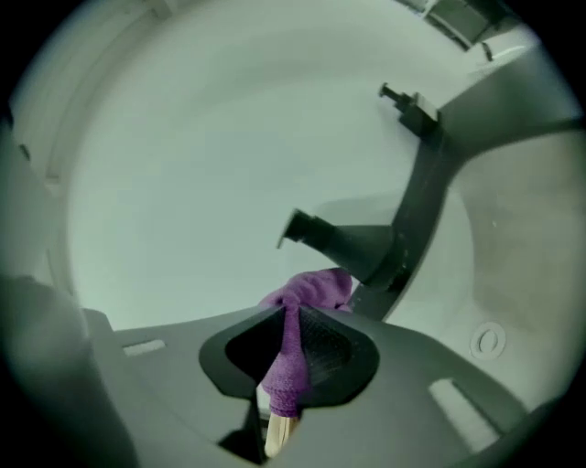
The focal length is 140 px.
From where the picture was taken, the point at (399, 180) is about two hundred forty-eight millimetres away.
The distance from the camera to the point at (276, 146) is two hundred twenty-nine millimetres.
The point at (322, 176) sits two hundred forty-one millimetres from the camera.
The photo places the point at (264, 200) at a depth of two hundred forty-three millimetres.
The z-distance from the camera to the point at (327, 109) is two hundred twenty-two millimetres.
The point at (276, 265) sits two hundred sixty-two millimetres from the camera.
